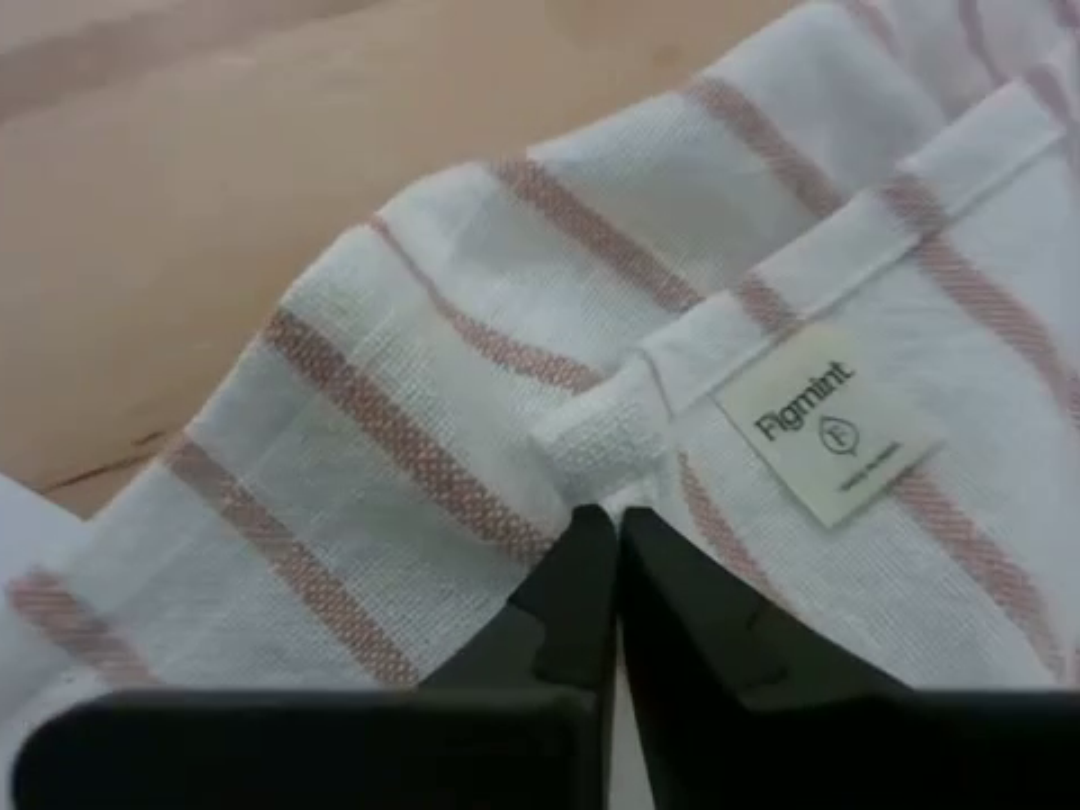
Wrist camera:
Which half of the photo, right or left, would you crop off to keep the part of the striped cloth seen at (952,178)? Answer in JSON.
Answer: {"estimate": "left"}
Hit the striped cloth seen at (952,178) sideways toward the nearest side edge of the frame. Which way is that, right or left? Answer in JSON.
Answer: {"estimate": "right"}
